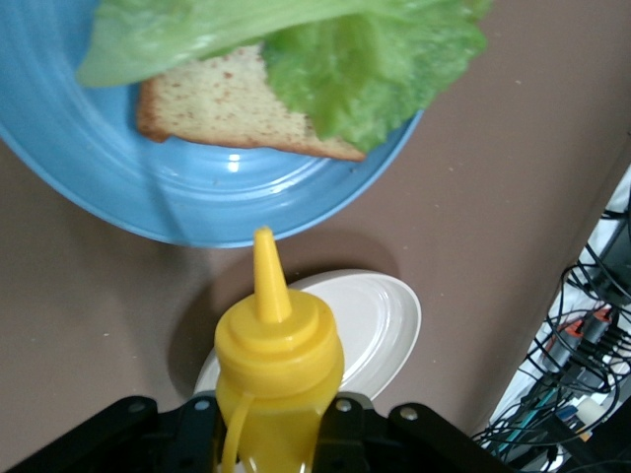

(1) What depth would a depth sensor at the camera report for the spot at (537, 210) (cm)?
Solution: about 38.0 cm
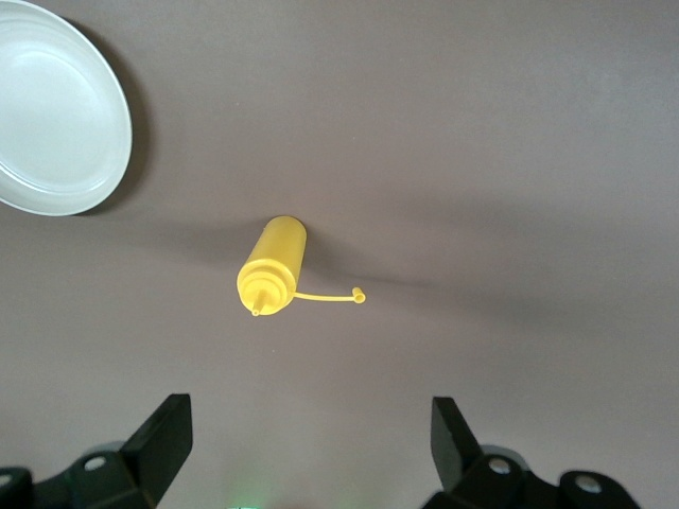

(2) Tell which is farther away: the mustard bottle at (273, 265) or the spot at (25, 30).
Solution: the spot at (25, 30)
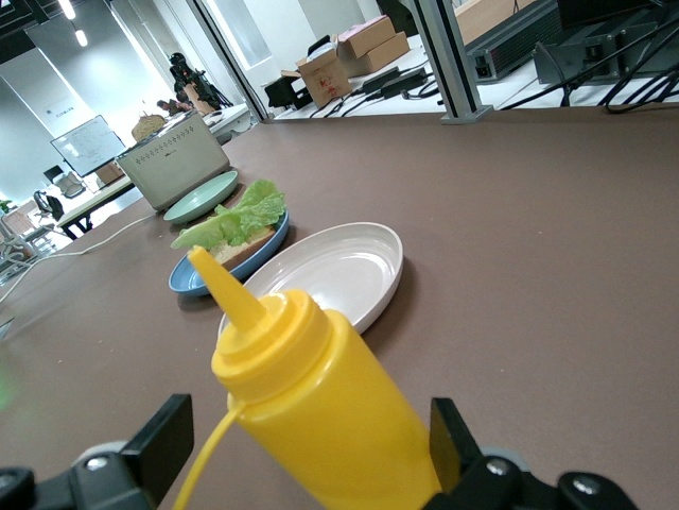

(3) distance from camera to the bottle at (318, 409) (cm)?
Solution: about 11.7 cm
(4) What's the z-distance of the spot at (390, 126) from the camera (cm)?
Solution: about 79.6 cm
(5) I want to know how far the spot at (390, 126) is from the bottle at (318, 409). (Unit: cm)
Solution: about 74.8 cm
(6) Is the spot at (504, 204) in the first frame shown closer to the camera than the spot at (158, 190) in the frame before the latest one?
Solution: yes
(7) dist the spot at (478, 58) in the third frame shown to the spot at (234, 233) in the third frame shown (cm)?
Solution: about 52.9 cm
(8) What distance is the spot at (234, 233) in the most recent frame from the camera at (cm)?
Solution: about 58.7 cm
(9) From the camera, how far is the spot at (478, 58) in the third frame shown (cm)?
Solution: about 73.0 cm
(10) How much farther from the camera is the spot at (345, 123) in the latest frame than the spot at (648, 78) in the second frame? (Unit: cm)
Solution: 58.7 cm
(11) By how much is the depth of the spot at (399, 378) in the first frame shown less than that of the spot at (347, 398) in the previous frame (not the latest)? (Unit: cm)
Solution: 10.0 cm
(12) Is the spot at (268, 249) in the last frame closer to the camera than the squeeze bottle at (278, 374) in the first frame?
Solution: no
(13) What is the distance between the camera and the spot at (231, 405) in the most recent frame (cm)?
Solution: about 12.7 cm
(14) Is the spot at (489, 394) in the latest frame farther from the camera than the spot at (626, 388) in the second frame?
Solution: no
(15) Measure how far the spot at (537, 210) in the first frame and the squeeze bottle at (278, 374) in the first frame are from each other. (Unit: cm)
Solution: about 36.6 cm
